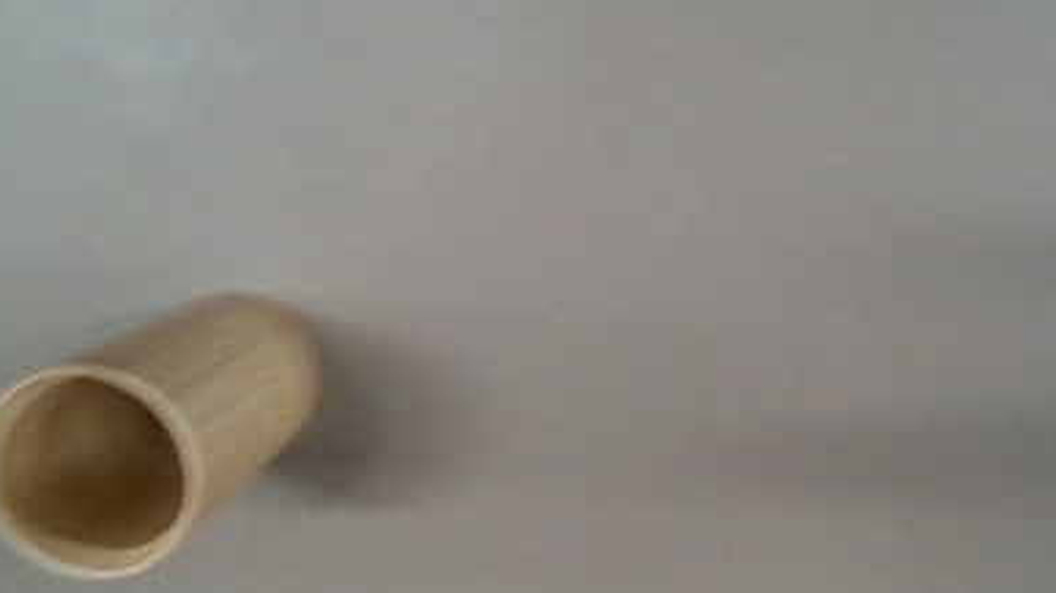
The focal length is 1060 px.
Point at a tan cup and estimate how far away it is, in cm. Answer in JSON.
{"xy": [132, 438], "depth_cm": 46.1}
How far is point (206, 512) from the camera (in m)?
0.39
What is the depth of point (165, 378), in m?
0.38
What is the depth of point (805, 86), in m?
0.44
